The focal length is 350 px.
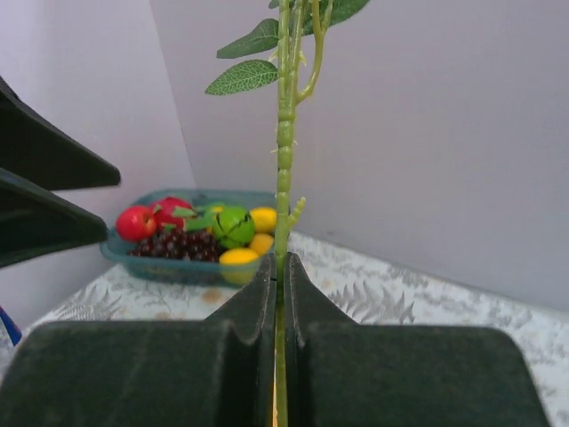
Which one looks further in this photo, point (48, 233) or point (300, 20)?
point (48, 233)

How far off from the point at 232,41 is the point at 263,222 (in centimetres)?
35.8

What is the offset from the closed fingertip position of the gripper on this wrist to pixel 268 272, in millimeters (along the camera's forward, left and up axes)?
(-32, 4, 1)

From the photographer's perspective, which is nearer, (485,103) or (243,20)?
(485,103)

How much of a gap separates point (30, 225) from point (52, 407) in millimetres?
171

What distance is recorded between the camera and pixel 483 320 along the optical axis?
573 mm

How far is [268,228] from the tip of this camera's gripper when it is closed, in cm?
58.1

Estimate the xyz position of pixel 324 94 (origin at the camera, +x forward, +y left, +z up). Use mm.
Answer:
(621, -71, 218)

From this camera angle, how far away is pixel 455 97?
511 mm

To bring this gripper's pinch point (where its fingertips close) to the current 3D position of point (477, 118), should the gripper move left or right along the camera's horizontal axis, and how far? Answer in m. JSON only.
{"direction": "right", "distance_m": 0.285}

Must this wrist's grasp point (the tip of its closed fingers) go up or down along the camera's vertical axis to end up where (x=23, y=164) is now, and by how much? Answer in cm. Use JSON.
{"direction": "up", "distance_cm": 5.5}

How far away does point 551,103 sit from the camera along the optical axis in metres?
0.454

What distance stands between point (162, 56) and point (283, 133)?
30.11 inches

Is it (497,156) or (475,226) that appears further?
(475,226)

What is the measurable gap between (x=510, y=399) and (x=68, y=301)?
2.594 ft

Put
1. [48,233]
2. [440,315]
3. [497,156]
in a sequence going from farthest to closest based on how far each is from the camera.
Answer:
[440,315] → [497,156] → [48,233]

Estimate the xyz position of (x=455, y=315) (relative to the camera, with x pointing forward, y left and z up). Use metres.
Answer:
(0.586, -0.289, -0.165)

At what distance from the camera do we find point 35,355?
32 millimetres

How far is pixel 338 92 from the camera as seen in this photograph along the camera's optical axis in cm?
60.5

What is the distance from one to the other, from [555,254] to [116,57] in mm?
857

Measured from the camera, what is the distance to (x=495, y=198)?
550 millimetres

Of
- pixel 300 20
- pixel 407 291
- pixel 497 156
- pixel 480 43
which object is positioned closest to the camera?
pixel 300 20

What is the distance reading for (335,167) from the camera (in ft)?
2.245

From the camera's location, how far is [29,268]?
645 mm

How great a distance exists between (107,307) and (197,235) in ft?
0.701

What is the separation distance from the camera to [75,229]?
0.576ft

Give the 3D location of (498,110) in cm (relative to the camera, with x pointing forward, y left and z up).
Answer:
(49.0, -30.3, 15.1)
